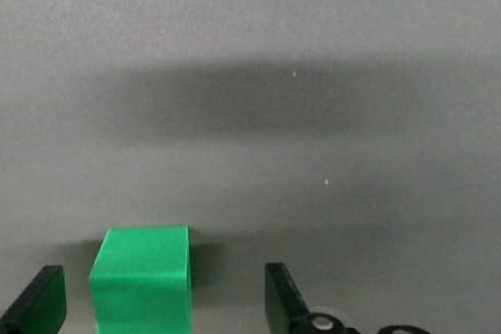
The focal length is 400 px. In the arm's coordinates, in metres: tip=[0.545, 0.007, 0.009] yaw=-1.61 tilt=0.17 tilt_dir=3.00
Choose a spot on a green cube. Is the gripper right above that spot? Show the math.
Green cube: pixel (141, 271)
Going straight down, the gripper lands at: (166, 295)
Offset right in the image ≈ -0.006 m
Offset up in the image ≈ 0.025 m
Image right, in the arm's axes = (cos(yaw), sin(yaw)) = (cos(-1.61), sin(-1.61)) = (-0.039, -0.999)
Image up, in the arm's axes = (-sin(yaw), cos(yaw)) = (0.999, -0.039)
Move = offset right × image right + offset up × image up = -0.006 × (-0.039, -0.999) + 0.025 × (0.999, -0.039) = (0.025, 0.005) m
Goal = tip + move = (0.545, 0.007) + (0.025, 0.005) = (0.570, 0.012) m
Length of the move = √(0.025² + 0.005²) = 0.025 m
Lined up (within 0.02 m)? 0.025 ≥ 0.02, so no
